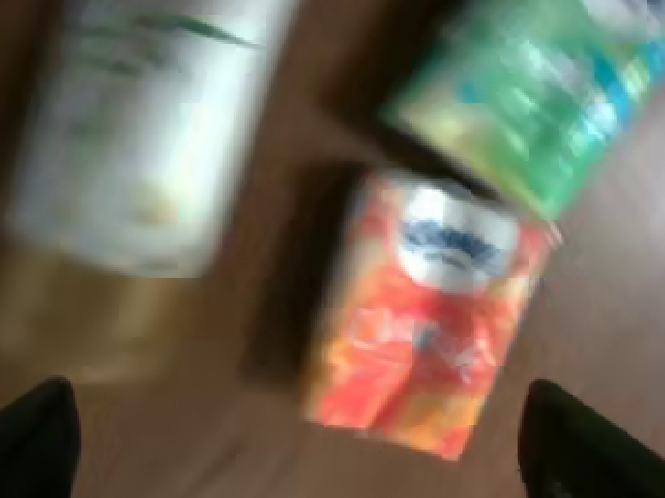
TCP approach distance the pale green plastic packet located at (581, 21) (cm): 7
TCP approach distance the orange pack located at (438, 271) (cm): 7
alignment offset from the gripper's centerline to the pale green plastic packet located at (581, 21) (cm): right by 7 and up by 5
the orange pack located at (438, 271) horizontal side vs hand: right
